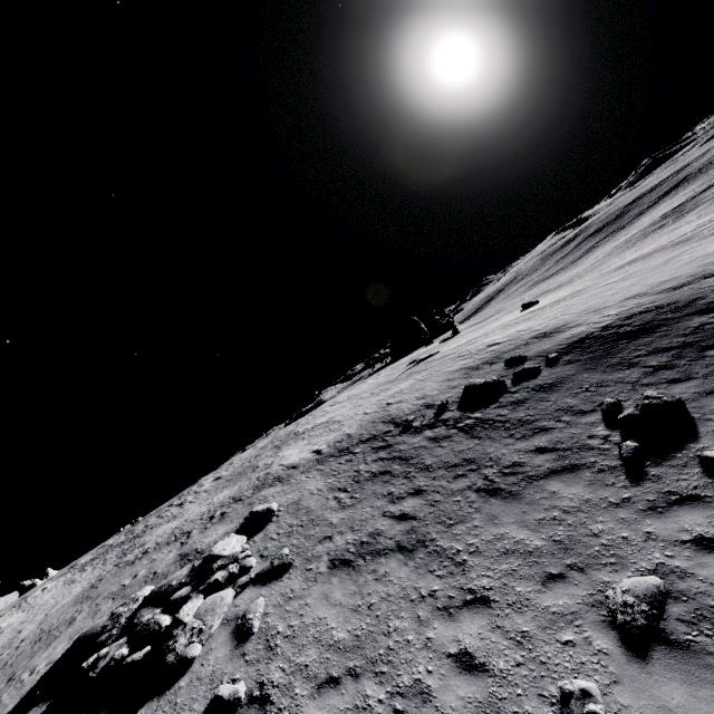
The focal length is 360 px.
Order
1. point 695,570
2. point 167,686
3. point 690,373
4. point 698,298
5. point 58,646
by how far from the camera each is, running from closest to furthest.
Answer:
point 695,570, point 167,686, point 690,373, point 58,646, point 698,298

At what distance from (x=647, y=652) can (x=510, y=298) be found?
79.3 metres

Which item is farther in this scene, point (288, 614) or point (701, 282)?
point (701, 282)

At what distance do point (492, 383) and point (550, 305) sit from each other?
1809 cm

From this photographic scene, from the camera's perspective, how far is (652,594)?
5188 mm

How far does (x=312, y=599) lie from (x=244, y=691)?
1.98 metres

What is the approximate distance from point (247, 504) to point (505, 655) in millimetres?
12582

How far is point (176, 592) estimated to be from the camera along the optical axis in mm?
9977

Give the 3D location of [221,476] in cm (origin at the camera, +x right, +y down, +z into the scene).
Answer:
(-1053, 932, 2773)

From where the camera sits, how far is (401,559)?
817cm

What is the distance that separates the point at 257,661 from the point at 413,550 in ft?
12.6

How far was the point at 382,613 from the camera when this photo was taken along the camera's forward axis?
700 centimetres

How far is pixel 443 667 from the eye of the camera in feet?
18.1

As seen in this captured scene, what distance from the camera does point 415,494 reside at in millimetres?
10391

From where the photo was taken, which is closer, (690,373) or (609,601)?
(609,601)

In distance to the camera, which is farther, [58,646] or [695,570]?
[58,646]

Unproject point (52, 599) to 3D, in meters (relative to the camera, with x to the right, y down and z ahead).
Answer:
(-14.80, 11.81, 17.38)

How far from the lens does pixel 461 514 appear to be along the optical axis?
8.70 m

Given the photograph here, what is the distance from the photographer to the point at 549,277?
6862cm

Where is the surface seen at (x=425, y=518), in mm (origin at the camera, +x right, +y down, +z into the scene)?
(1764, 4145, 9180)

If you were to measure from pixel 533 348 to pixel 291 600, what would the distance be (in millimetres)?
14821

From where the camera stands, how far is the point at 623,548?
611 cm

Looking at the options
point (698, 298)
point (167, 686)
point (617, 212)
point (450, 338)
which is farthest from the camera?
point (617, 212)
